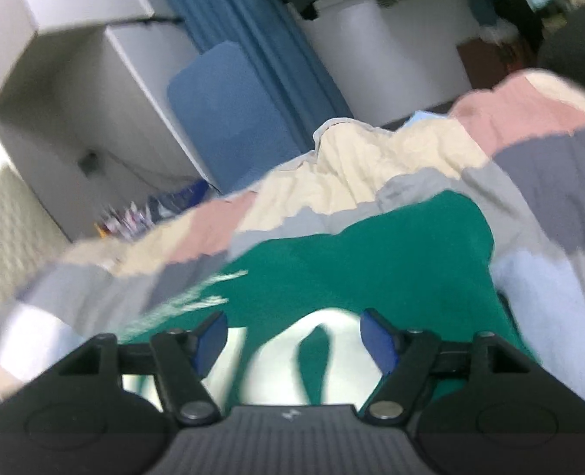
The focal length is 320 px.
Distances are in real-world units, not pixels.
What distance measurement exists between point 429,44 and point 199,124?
5.632ft

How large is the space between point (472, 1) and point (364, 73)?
0.986 metres

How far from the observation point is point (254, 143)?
1.270 metres

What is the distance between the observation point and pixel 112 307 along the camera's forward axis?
0.547 meters

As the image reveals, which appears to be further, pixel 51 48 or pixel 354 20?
pixel 354 20

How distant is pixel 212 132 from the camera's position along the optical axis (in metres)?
1.255

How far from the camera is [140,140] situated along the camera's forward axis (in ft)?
4.106

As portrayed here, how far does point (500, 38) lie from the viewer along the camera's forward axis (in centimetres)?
130.6

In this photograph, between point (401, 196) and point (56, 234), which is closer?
point (401, 196)

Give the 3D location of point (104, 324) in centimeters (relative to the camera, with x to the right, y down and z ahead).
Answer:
(-35.9, 16.5, 52.3)

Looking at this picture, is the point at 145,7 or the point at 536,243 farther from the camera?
the point at 145,7

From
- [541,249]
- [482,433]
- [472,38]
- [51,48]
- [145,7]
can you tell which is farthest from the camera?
[472,38]

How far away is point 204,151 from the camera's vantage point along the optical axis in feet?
4.246

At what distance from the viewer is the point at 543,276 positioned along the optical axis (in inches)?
6.99

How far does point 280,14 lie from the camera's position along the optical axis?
1.698 m

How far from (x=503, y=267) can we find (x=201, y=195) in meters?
1.244

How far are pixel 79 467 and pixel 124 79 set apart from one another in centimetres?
139.9

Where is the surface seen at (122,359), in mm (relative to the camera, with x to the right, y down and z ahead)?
(-48, 34, 78)

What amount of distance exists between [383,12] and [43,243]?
2278 millimetres

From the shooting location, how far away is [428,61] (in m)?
1.903

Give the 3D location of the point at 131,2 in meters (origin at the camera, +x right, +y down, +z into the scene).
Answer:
(-0.778, -1.142, 1.106)

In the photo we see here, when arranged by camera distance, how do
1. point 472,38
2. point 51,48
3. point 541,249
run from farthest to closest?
point 472,38
point 51,48
point 541,249

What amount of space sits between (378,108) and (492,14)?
1123 mm
